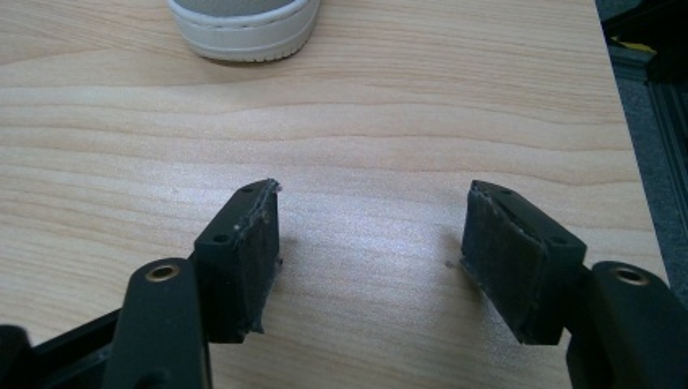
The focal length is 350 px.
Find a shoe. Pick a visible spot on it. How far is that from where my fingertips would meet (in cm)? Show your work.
Where the fingertips would meet: pixel (371, 214), depth ≈ 11.2 cm
Shoe: pixel (236, 29), depth ≈ 12.9 cm
Ahead = object depth - fingertip depth = 12.9 - 11.2 = 1.7 cm
Right of the fingertips ≈ -4.8 cm
Down from the fingertips ≈ -6.7 cm
Distance = sqrt(ahead^2 + right^2 + down^2) = sqrt(1.7^2 + (-4.8)^2 + (-6.7)^2) = 8.4 cm
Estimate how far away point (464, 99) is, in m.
0.14
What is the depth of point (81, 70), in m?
0.14
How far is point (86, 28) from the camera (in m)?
0.16
